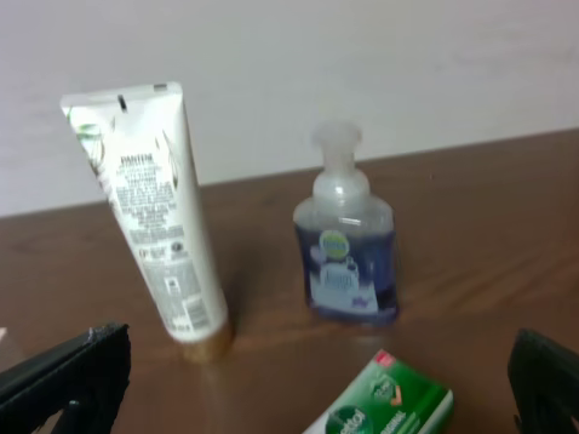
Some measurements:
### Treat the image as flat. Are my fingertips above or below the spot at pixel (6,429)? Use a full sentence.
In the image, the fingertips are above the spot at pixel (6,429).

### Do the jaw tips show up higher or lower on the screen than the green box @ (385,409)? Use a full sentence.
The jaw tips are higher in the picture.

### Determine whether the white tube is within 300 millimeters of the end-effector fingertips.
yes

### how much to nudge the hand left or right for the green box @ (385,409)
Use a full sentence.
The lateral shift required before the jaws line up with the green box is 39 millimeters to the right.

